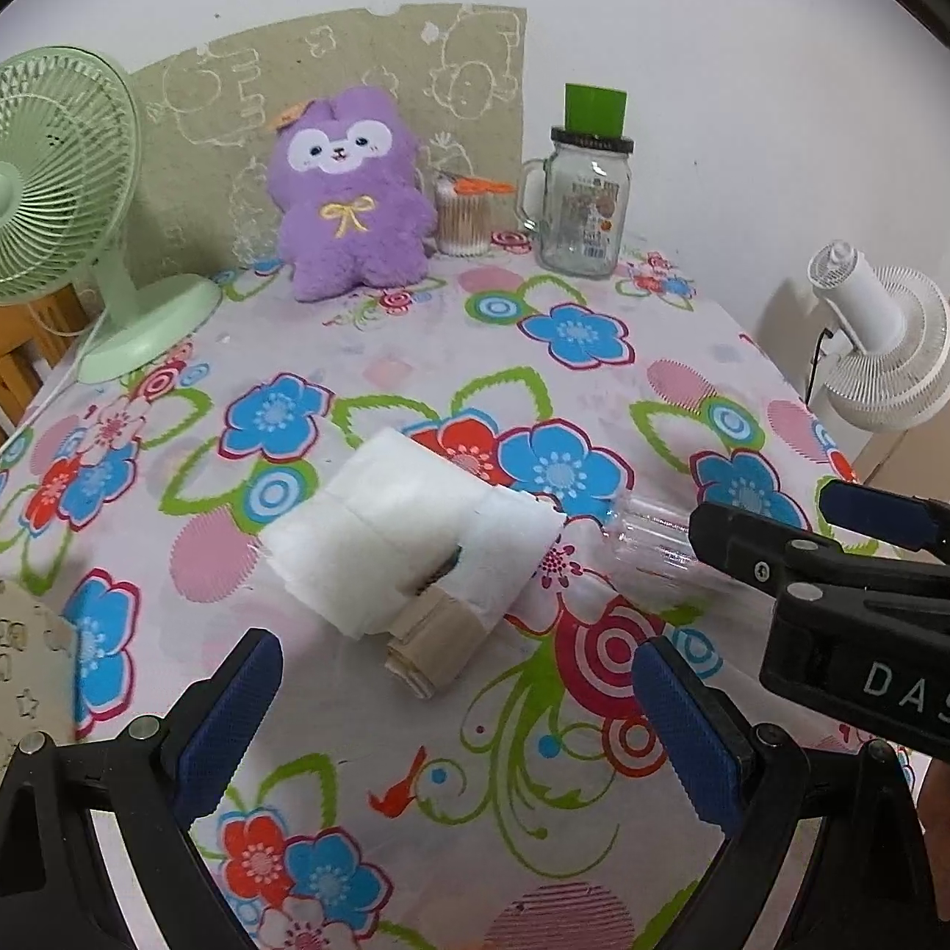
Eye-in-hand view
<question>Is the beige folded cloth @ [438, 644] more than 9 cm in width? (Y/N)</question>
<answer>N</answer>
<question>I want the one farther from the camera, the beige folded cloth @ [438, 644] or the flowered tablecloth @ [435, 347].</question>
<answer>flowered tablecloth</answer>
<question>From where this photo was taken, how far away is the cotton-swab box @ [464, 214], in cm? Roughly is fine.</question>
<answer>36</answer>
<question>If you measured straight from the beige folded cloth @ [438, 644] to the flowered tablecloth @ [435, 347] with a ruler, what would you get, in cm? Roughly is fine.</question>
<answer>21</answer>
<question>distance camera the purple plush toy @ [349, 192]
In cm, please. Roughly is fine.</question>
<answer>29</answer>
